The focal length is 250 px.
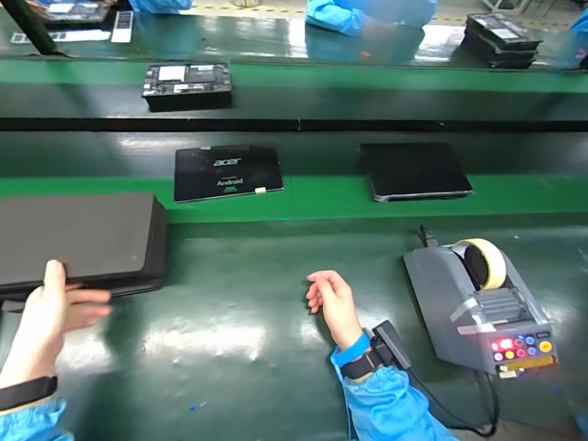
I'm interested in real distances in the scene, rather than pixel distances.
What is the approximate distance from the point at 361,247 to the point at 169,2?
1217 mm

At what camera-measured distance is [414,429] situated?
0.345 meters

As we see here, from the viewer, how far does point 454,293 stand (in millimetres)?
392

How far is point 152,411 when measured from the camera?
1.285 feet

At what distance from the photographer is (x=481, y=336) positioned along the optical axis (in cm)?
34.8

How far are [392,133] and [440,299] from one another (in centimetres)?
49.2

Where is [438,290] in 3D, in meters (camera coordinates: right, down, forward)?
(0.247, 0.119, 0.425)

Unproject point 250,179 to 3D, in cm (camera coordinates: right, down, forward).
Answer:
(-10.5, -10.0, 60.7)

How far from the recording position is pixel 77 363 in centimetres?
41.3

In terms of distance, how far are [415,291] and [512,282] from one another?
0.150m

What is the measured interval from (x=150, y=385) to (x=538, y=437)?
1.296m

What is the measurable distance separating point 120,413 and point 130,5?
1.413 meters

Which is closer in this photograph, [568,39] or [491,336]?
[491,336]

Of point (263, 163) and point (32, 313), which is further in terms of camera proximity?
point (263, 163)

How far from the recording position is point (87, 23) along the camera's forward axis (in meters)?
0.921

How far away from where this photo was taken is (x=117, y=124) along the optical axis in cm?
64.5

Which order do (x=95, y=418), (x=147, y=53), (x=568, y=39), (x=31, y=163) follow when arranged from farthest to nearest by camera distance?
(x=568, y=39) > (x=31, y=163) > (x=147, y=53) > (x=95, y=418)

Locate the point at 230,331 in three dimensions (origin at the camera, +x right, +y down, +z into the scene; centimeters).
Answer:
(-11.5, 20.1, 45.0)

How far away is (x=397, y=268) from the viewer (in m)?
0.531

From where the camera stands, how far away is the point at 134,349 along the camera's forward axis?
0.435 m

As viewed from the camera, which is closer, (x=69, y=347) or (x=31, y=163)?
(x=69, y=347)

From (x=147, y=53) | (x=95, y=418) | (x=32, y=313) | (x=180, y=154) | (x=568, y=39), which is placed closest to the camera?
(x=32, y=313)

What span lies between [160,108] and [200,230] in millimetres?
451
